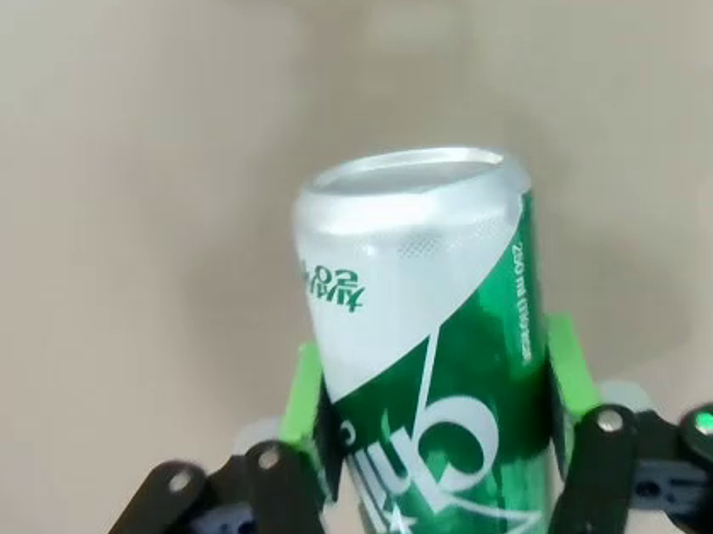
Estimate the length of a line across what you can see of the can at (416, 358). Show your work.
Actual span ≈ 4.6 cm
Edge pixels: (323, 367), (544, 348)
Span in the image = √((544 - 323)² + (367 - 348)²) = 222 px
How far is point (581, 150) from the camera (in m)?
0.195
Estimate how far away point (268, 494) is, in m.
0.094
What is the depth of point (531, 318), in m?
0.123
